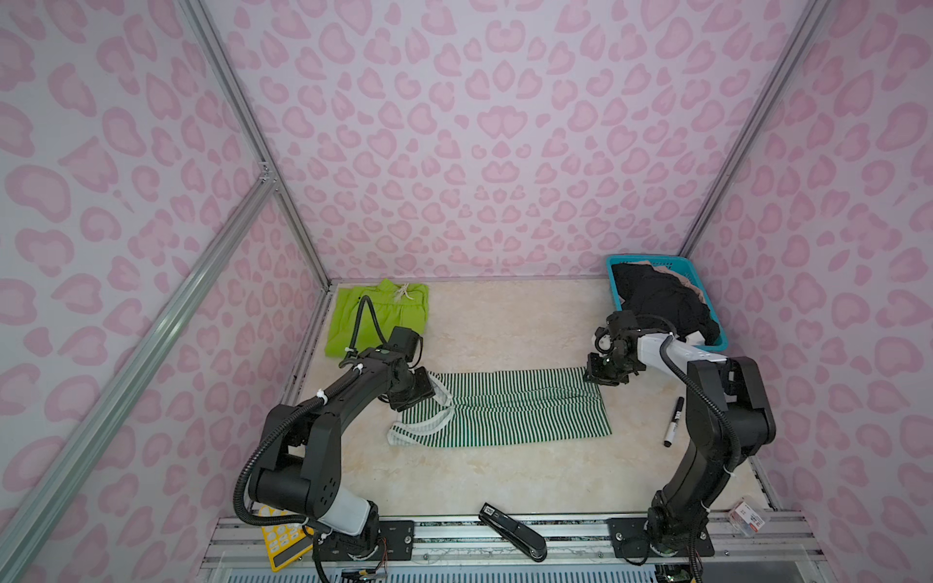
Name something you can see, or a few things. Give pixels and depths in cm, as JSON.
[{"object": "teal plastic laundry basket", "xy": [683, 267], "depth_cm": 113.2}, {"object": "aluminium base rail", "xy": [786, 550], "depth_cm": 73.5}, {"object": "small white red box", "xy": [743, 519], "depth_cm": 75.3}, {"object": "black garment in basket", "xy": [693, 317], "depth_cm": 99.3}, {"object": "pink garment in basket", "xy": [662, 268], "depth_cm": 114.6}, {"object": "black stapler", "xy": [527, 540], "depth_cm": 69.8}]
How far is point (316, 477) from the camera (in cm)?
44.1
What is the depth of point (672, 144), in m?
0.929
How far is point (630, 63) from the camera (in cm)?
79.7
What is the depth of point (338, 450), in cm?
47.3
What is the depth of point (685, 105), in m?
0.858
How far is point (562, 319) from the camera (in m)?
1.124
